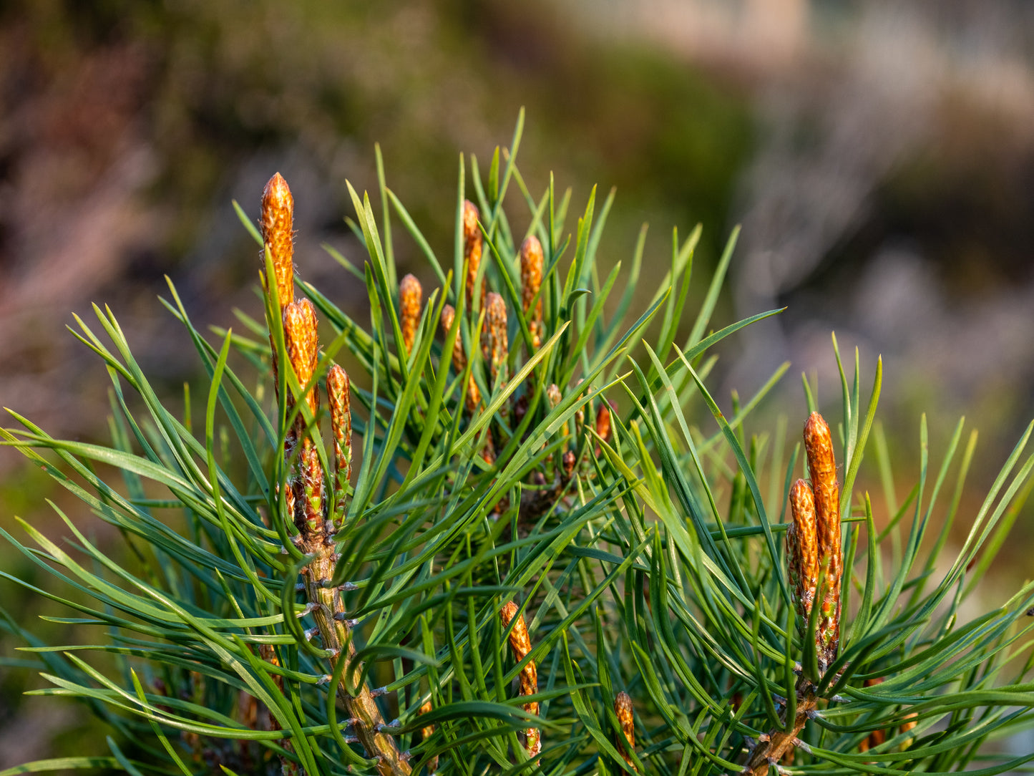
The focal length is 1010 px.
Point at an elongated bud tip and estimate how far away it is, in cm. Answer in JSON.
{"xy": [803, 550], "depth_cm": 15.8}
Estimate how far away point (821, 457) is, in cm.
15.5
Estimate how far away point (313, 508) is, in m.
0.161
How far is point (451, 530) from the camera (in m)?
0.162
